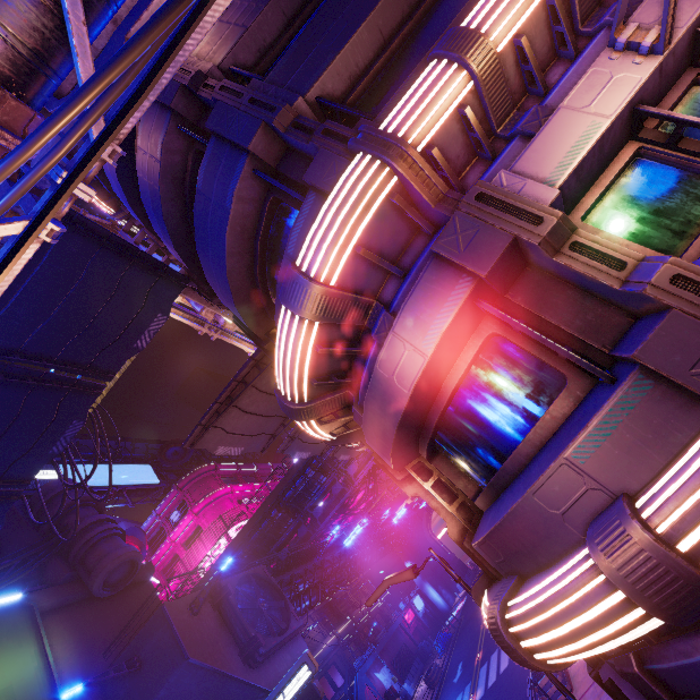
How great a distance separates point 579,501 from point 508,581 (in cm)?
206

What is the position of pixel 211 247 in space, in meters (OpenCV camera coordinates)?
(-2.86, -2.12, 7.48)

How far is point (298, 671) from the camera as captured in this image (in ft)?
51.9

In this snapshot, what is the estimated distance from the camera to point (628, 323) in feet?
12.0

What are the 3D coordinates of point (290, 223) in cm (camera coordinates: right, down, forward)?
(-111, -237, 676)

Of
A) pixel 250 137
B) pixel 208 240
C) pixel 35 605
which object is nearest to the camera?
pixel 250 137

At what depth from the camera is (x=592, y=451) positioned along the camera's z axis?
3.45 meters

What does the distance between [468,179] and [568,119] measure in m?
1.29

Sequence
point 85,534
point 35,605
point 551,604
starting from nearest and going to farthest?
point 551,604
point 35,605
point 85,534

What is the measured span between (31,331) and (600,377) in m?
11.9

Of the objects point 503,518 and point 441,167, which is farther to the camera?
point 441,167

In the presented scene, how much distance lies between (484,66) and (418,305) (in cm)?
314

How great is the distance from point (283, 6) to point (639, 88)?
7.66 meters

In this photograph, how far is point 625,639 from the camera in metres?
3.22

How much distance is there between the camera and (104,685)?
17.6 meters

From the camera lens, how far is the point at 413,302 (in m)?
4.48

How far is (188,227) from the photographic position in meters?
9.26

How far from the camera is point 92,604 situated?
20.5 metres

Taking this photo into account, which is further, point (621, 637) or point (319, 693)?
point (319, 693)

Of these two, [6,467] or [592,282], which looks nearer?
[592,282]

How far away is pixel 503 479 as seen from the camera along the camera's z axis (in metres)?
4.80

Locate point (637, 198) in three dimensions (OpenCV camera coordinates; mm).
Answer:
(3558, -1877, 4450)

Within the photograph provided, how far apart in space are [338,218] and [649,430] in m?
4.02
